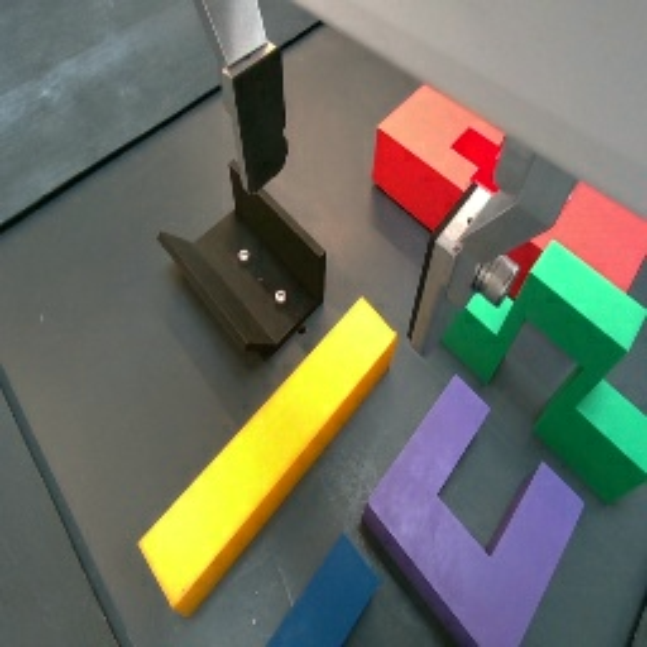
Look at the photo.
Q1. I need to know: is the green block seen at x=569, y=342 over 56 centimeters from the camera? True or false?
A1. False.

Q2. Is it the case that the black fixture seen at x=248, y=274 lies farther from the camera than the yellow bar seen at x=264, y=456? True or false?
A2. True.

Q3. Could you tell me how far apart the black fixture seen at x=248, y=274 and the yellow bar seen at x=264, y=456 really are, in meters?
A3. 0.144 meters.

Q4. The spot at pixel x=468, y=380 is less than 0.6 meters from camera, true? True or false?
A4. True.

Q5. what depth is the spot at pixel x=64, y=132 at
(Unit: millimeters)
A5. 406 millimeters.

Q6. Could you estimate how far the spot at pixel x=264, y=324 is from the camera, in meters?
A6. 0.334 meters.

